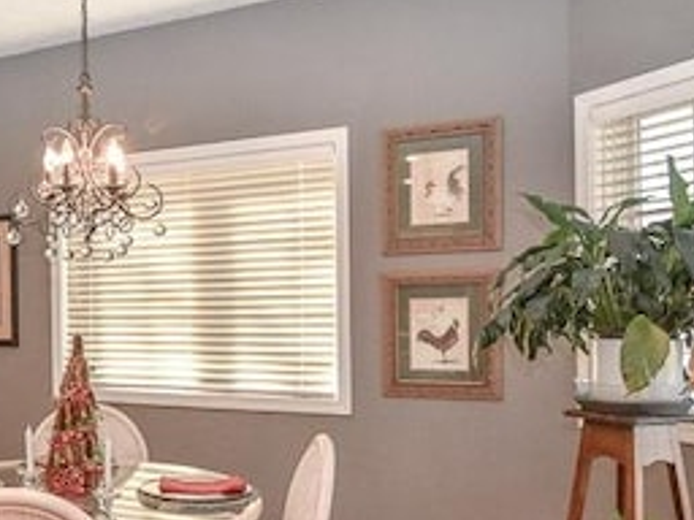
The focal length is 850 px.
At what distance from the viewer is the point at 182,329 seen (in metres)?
4.27

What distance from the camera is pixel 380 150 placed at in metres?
3.95

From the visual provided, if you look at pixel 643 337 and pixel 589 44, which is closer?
pixel 643 337

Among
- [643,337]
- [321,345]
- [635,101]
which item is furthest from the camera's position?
[321,345]

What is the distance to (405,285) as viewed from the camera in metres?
3.89

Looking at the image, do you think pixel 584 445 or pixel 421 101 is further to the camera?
pixel 421 101

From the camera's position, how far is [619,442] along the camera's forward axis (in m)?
2.70

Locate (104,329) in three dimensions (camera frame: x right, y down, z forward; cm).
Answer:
(-131, 37, 440)

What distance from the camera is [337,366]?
13.0ft

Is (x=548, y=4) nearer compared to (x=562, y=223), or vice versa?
(x=562, y=223)

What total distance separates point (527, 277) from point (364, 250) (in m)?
1.36

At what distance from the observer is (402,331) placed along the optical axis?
388 cm

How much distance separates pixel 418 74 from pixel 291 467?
74.1 inches

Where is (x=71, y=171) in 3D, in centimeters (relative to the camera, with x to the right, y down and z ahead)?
(-91, -30, 270)

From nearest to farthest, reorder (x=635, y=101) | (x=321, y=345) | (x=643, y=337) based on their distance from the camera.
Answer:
(x=643, y=337) < (x=635, y=101) < (x=321, y=345)

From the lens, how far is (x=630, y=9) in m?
3.48

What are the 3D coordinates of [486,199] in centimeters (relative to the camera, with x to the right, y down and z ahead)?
(55, -25, 380)

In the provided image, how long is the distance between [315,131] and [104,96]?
3.99ft

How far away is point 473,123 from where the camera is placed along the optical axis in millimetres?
3834

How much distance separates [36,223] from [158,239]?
77 centimetres

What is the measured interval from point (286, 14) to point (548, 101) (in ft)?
4.12

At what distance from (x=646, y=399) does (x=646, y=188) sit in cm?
103

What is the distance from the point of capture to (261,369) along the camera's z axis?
13.5 feet
